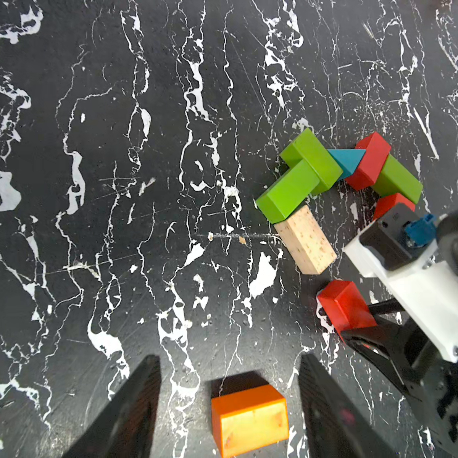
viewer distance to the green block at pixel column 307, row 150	265 millimeters
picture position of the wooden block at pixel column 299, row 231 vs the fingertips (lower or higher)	higher
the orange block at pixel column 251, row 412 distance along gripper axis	56 millimeters
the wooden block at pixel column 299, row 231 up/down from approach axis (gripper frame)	29 millimeters down
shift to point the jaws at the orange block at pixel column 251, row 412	16 millimeters to the right and 128 millimeters down
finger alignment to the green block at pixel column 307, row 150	78 millimeters to the right and 33 millimeters up
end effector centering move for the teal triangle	127 millimeters to the right and 22 millimeters up
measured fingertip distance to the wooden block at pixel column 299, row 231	171 millimeters
